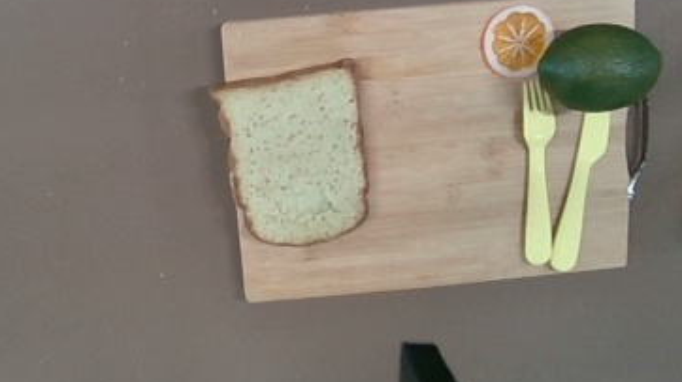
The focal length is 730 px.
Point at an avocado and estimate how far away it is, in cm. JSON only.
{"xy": [598, 64], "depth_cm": 52.7}
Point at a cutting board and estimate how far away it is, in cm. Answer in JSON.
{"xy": [447, 157], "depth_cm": 59.8}
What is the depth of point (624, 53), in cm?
52.4
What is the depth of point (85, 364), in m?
0.64
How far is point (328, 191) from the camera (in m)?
0.60
